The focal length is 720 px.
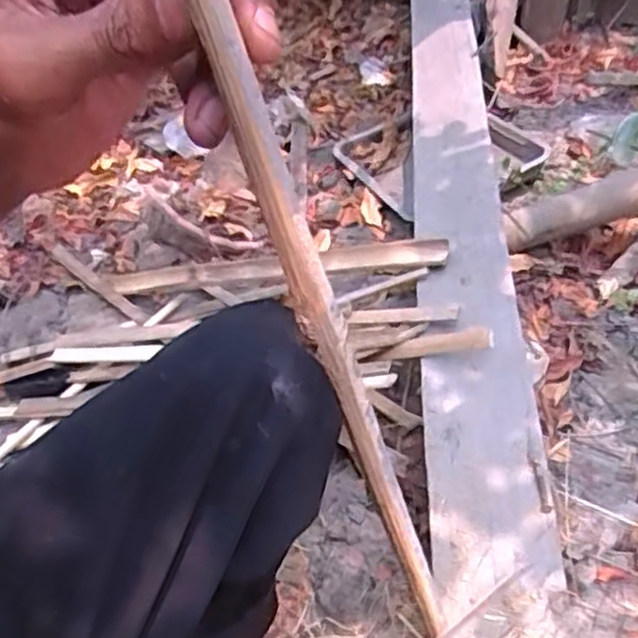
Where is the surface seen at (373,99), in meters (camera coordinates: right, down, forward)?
(0.144, -0.561, 1.941)

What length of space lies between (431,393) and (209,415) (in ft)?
1.25

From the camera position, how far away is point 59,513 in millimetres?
380

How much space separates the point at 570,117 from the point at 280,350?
1326 mm

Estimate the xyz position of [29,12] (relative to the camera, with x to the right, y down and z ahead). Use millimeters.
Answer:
(-82, -86, 219)

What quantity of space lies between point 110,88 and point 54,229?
1.32 meters

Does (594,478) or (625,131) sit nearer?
(594,478)

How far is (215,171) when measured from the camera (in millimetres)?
1566

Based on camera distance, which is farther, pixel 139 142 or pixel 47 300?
pixel 139 142

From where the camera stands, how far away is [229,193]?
4.927 feet

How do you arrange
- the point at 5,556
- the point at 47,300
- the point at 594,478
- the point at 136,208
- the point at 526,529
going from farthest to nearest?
1. the point at 136,208
2. the point at 47,300
3. the point at 594,478
4. the point at 526,529
5. the point at 5,556

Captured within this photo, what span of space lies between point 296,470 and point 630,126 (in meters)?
1.24

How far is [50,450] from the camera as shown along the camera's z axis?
394 mm

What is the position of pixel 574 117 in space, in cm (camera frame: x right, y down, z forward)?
(52.9, -41.0, 151.9)

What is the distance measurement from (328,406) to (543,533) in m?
0.29

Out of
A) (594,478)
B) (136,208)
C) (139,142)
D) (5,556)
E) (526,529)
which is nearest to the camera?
(5,556)

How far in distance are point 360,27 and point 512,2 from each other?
2.407 ft

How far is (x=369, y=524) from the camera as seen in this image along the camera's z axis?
30.78 inches

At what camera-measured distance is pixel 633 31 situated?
5.929ft

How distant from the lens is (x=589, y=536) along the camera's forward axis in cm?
72.3

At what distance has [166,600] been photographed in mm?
379

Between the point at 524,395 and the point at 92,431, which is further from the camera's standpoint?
the point at 524,395

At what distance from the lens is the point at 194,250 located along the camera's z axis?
53.24 inches
